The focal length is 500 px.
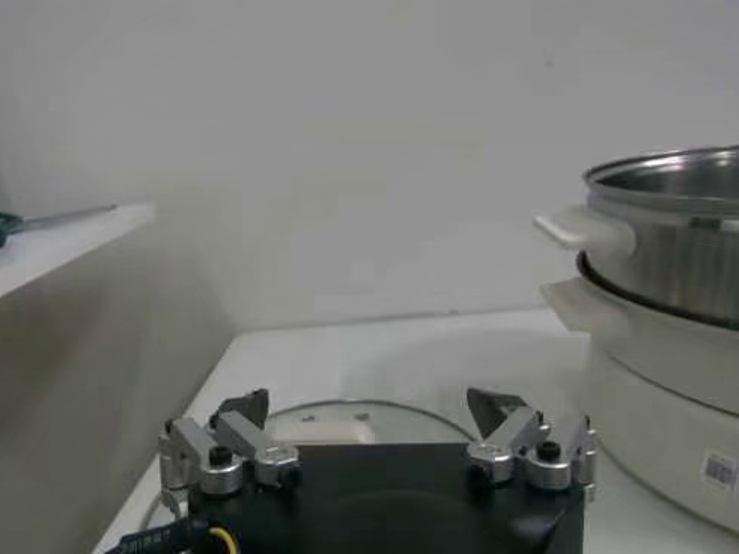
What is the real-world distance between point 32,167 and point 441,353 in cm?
61.8

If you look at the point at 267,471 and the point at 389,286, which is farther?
the point at 389,286

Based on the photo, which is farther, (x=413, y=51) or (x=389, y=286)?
(x=389, y=286)

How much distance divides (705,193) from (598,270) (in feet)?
0.59

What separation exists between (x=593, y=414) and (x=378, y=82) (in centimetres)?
45.5

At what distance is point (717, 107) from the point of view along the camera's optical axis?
63.7 cm

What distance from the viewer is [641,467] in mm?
357

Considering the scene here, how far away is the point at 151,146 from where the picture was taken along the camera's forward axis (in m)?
0.66

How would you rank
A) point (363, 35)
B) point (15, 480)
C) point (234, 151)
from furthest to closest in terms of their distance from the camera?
point (15, 480), point (234, 151), point (363, 35)

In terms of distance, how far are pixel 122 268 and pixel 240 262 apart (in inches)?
7.05

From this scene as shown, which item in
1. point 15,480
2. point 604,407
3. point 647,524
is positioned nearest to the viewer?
point 647,524

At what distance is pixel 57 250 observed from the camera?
0.40m

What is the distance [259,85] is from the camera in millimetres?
634

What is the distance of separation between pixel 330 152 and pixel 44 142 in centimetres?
39.9

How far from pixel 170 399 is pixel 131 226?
34.8 centimetres

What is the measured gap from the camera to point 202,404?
1.791ft

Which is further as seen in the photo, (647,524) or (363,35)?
(363,35)

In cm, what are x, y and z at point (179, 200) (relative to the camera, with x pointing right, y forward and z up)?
(-26.7, 68.1, 10.7)

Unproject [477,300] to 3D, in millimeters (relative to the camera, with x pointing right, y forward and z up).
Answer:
(154, 718, -34)

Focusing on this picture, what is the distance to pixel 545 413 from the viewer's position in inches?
18.60

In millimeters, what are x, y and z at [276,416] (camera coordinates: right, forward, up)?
(-95, 498, -142)

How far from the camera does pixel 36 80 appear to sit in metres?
0.64

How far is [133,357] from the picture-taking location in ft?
2.48
